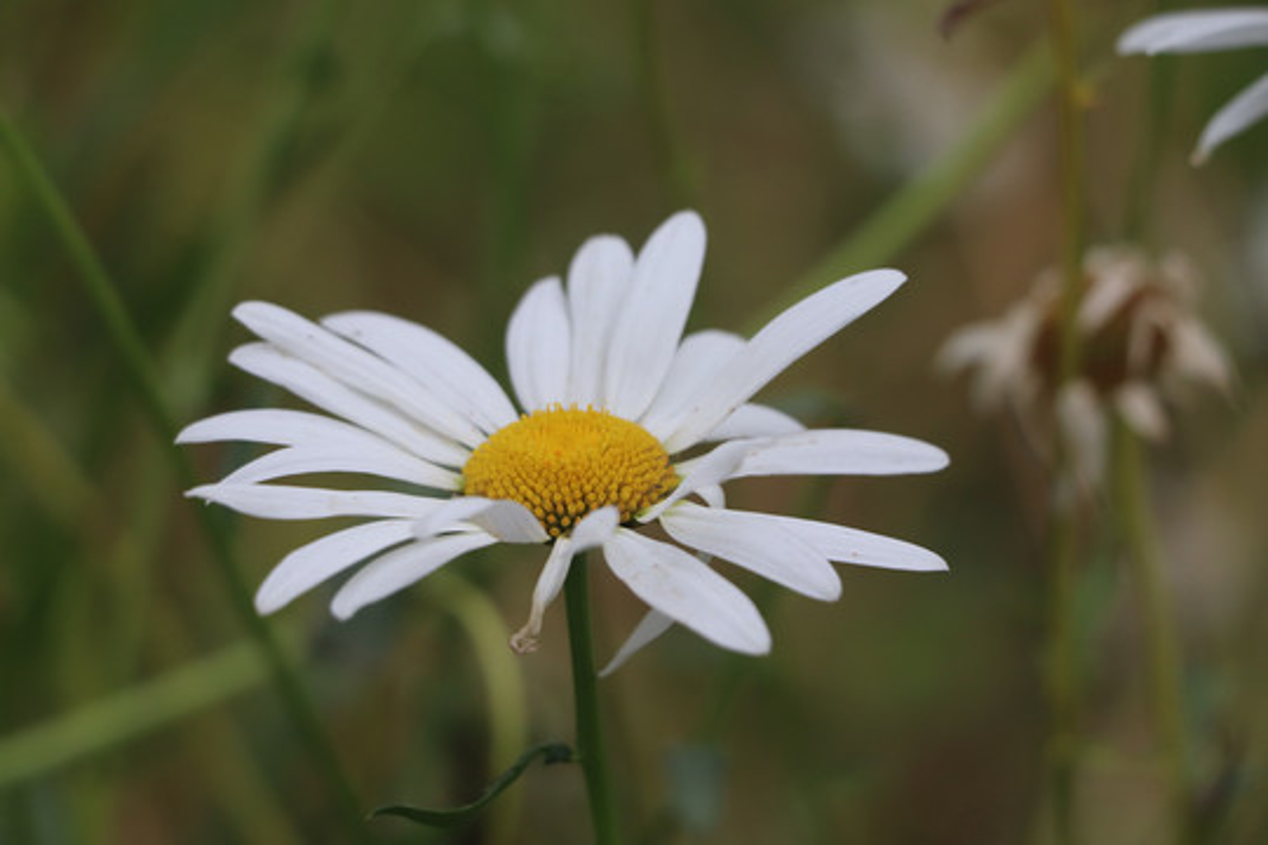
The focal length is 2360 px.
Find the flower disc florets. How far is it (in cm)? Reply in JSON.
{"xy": [571, 465], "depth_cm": 15.6}
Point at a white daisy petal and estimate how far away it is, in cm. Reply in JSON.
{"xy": [313, 501], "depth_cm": 15.0}
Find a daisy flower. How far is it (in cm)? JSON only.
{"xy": [560, 444], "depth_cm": 15.9}
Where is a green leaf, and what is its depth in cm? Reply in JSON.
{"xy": [487, 796], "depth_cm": 14.0}
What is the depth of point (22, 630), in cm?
23.4
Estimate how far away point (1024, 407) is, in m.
0.21
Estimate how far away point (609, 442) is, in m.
0.16
